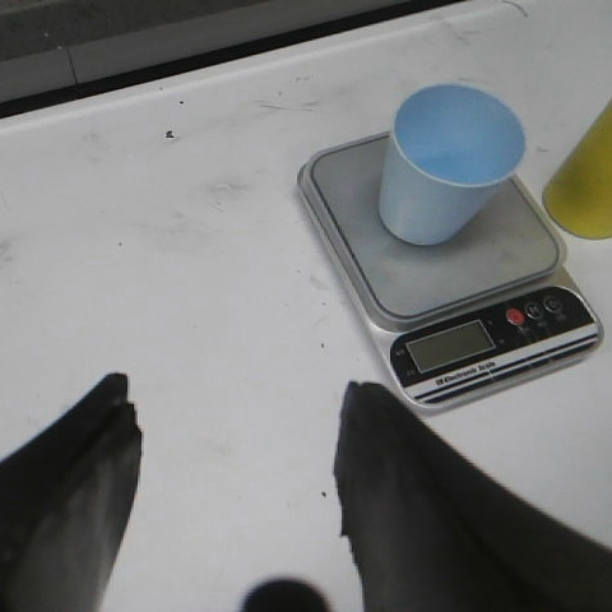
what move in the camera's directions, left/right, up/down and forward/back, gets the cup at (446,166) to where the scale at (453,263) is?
right: 0.9 cm, down: 6.1 cm, forward: 1.6 cm

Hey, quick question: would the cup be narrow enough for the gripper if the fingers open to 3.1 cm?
no

